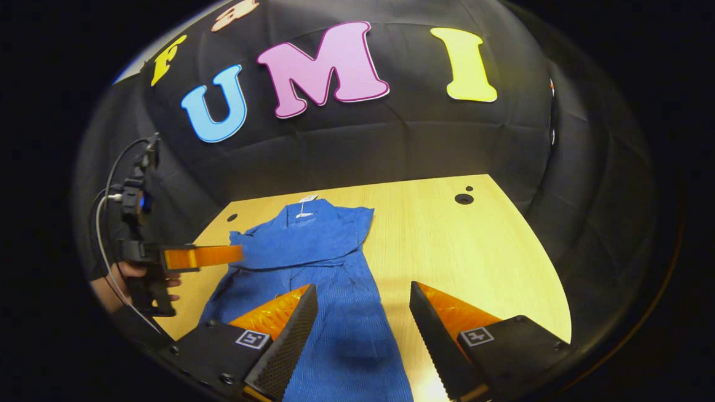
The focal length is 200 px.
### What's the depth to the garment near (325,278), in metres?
~0.355m.

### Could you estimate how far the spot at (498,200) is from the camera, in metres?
~0.456m.

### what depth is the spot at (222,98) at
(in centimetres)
~49.8cm.

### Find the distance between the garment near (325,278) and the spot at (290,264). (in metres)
~0.088m.

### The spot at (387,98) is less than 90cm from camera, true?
Yes.

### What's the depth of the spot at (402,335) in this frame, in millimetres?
~225mm.

